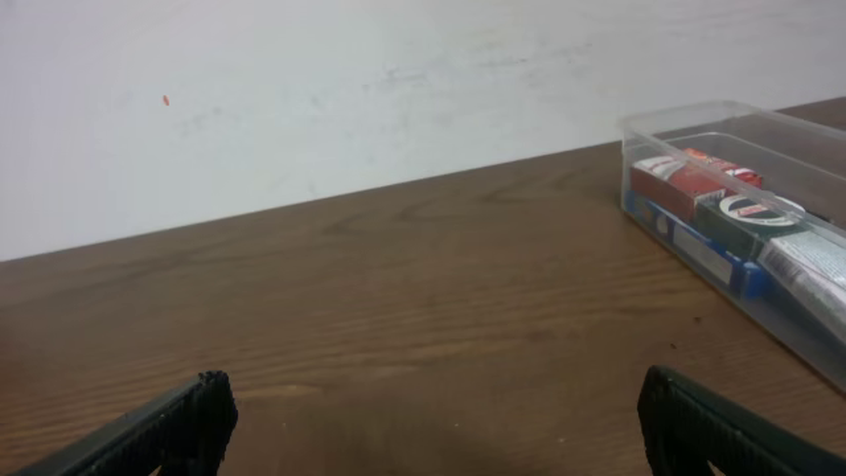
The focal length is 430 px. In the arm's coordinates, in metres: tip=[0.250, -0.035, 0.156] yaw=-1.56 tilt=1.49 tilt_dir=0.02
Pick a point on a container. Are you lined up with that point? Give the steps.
Container: pixel (706, 192)
Going straight down, the gripper lands: below the image
Gap right in the image ~ 0.231 m
Gap up in the image ~ 0.273 m
Image right, in the arm's axes = (cos(yaw), sin(yaw)) = (cos(-1.56), sin(-1.56)) = (0.011, -1.000)
Image up, in the arm's axes = (-sin(yaw), cos(yaw)) = (1.000, 0.011)
Move = gap right * image right + gap up * image up = 0.231 * (0.011, -1.000) + 0.273 * (1.000, 0.011) = (0.276, -0.228) m
New position = tip + move = (0.250, -0.035) + (0.276, -0.228) = (0.526, -0.263) m
Distance to move = sqrt(0.276**2 + (-0.228)**2) = 0.358 m
Lined up (within 0.02 m)? 0.358 >= 0.02, so no
